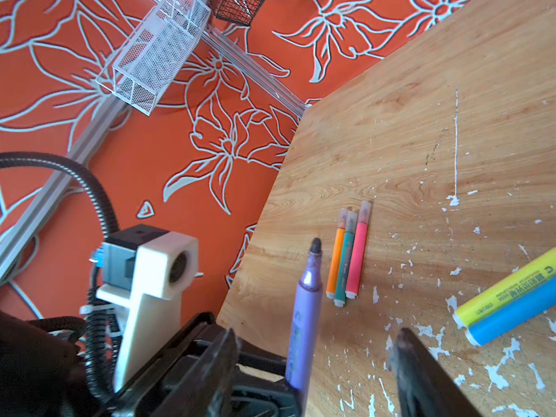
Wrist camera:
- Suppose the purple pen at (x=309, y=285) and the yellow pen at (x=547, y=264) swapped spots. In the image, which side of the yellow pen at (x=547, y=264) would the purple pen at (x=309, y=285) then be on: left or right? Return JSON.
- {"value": "right"}
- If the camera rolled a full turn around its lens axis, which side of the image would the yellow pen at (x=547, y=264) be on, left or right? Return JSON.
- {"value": "right"}
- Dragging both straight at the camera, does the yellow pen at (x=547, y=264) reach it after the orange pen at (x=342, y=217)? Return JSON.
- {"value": "no"}
